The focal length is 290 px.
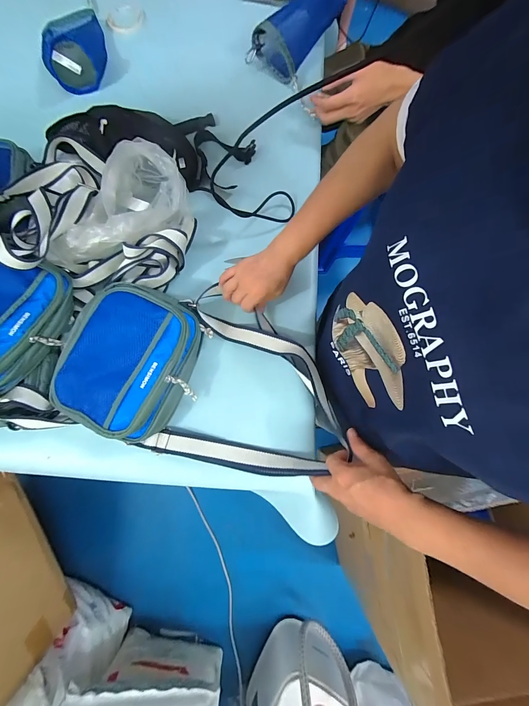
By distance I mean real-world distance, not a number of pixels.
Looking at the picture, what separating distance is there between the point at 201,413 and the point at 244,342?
0.135 m

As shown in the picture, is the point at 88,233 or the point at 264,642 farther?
the point at 264,642

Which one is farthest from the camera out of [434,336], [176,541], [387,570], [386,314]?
[176,541]

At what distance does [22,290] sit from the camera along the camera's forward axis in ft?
1.359

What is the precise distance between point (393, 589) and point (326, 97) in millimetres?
1052

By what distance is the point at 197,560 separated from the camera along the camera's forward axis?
1180mm

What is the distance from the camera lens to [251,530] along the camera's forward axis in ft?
3.680

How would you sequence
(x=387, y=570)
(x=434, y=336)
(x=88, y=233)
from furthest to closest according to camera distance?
(x=387, y=570) → (x=88, y=233) → (x=434, y=336)

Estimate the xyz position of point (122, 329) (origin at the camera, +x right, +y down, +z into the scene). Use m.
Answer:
(-0.203, -0.037, 0.402)

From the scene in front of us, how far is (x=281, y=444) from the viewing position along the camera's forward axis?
468mm

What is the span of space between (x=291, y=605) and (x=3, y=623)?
86.3 centimetres

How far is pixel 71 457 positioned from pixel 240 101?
74.9 cm

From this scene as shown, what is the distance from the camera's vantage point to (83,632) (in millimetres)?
908

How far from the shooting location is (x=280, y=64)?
57.8cm

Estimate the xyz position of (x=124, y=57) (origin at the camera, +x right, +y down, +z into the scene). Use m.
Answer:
(-0.325, -0.688, 0.594)

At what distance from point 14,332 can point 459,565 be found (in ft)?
1.992

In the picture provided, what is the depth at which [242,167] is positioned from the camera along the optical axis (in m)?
0.553

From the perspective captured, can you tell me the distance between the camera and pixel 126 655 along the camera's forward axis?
0.923 meters

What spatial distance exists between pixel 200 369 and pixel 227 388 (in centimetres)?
5.5

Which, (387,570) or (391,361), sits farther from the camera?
(387,570)

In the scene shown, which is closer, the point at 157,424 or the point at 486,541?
the point at 486,541

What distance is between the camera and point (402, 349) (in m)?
0.232

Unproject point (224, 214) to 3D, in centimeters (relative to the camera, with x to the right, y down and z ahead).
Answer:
(-7.8, -26.9, 52.7)
